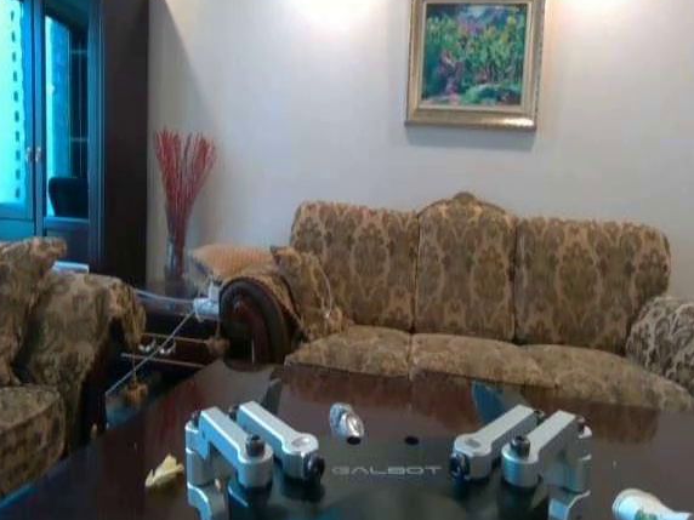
What depth does the camera see pixel x=392, y=212 at?
224 cm
For this image, determine the depth of pixel x=687, y=67.
214 cm
checking depth order, pixel x=130, y=87 or pixel x=688, y=226 nearer the camera?
pixel x=688, y=226
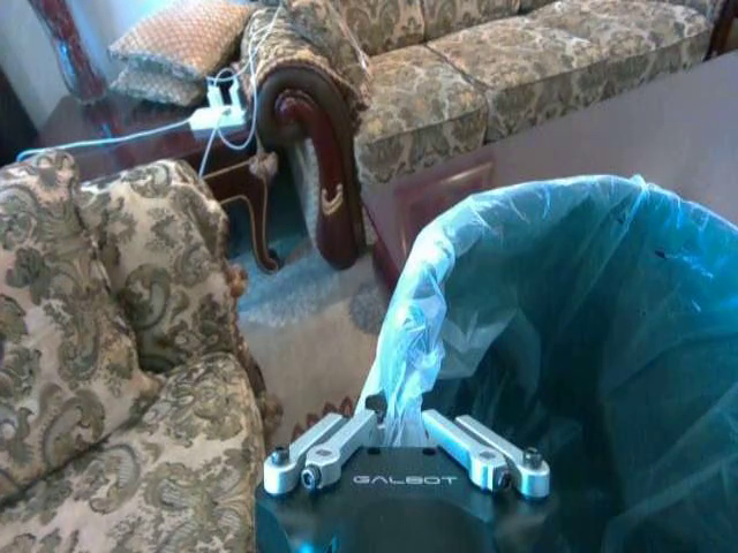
What depth does the camera see pixel x=360, y=115 at?
138 cm
For this image, determine the depth of pixel x=649, y=507.
24 cm
checking depth order, pixel x=295, y=416 or pixel x=373, y=191 nearer the camera?
pixel x=373, y=191
